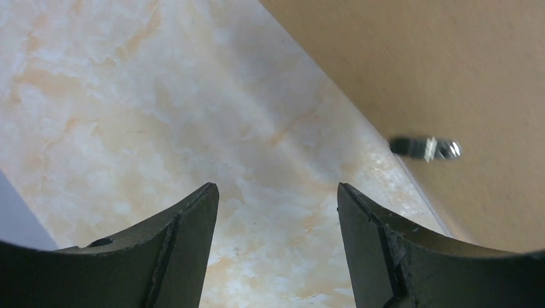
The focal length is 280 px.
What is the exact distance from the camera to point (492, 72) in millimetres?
176

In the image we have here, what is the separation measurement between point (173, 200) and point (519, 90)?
26.3 cm

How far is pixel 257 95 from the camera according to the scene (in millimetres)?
206

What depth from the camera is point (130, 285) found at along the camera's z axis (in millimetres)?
61

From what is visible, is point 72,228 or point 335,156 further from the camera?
point 72,228

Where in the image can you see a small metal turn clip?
(426, 148)

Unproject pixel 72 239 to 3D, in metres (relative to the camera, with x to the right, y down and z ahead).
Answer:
(-0.196, 0.082, 0.263)

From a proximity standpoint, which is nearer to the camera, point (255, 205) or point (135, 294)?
point (135, 294)

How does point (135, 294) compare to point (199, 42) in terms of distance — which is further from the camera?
point (199, 42)

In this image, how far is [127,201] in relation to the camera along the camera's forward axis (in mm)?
244

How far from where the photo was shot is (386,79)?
0.189 meters

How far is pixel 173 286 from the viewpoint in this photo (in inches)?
3.39

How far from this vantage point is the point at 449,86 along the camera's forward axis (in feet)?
0.598

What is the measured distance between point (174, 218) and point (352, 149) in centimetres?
14.3

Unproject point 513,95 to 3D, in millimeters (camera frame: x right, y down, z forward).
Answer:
(152, -38, 177)

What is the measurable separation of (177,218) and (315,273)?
16.6cm

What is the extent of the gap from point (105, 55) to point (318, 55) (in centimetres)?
17.0

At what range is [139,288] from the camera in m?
0.066
